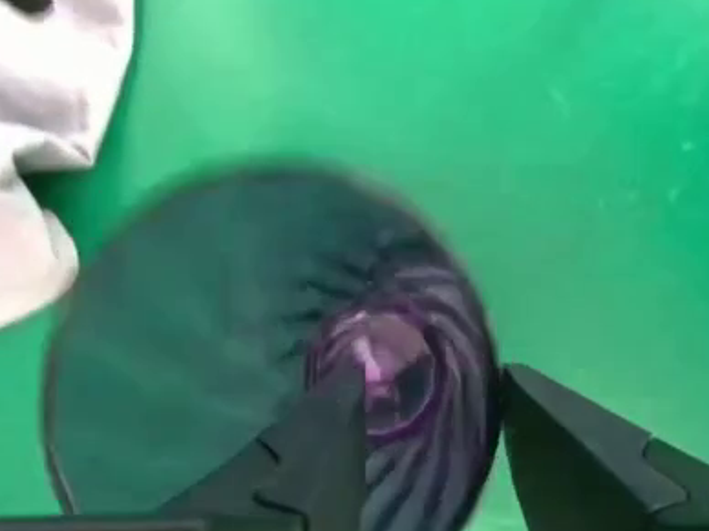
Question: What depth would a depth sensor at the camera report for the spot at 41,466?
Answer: The depth is 29.2 cm.

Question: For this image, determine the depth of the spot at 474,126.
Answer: 28.7 cm from the camera.

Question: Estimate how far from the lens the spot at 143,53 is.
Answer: It's roughly 31.2 cm from the lens.

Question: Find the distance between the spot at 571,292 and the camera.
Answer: I'd say 27.1 cm.

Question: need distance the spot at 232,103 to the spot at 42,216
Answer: I get 10.4 cm.

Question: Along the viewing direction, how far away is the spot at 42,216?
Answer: I'd say 28.3 cm.

